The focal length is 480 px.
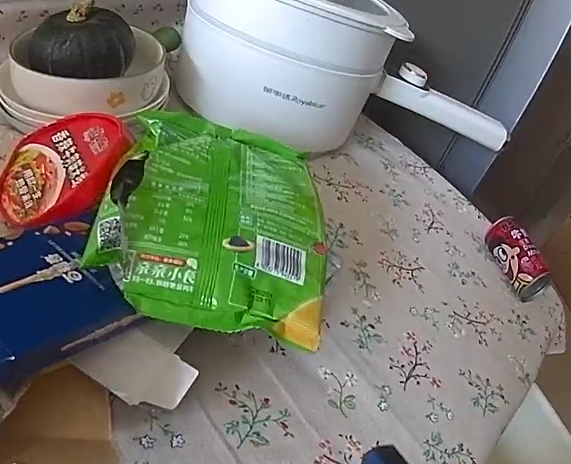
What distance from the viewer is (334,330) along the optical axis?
0.367 metres

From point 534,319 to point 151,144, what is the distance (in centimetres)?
44.1

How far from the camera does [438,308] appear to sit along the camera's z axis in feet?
1.426

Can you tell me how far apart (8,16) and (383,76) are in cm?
43.1

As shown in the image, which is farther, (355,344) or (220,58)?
(220,58)

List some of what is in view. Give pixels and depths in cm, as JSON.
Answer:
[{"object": "blue carton", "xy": [16, 310], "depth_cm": 20.7}, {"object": "red instant-noodle lid", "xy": [62, 165], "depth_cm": 32.1}, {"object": "white electric pot", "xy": [281, 60], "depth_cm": 43.7}, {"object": "dark squash", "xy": [82, 52], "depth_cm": 37.6}, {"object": "green snack bag", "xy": [219, 232], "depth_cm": 28.2}, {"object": "red milk can", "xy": [521, 259], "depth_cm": 49.4}]

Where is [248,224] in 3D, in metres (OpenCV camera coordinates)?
(-0.023, -0.005, 0.296)

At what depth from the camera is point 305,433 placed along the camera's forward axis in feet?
0.966

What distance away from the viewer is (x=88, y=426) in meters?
0.237

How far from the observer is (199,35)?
1.513 feet

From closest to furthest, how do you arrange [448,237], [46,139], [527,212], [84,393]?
[84,393] < [46,139] < [448,237] < [527,212]

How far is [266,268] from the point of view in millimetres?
281

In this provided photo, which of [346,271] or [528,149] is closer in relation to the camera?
[346,271]

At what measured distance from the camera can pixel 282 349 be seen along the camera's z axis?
336mm

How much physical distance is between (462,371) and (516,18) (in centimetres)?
50.3

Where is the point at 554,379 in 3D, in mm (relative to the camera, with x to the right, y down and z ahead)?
(641, 292, 949)

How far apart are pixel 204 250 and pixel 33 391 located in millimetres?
128

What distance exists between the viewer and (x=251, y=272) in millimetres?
276
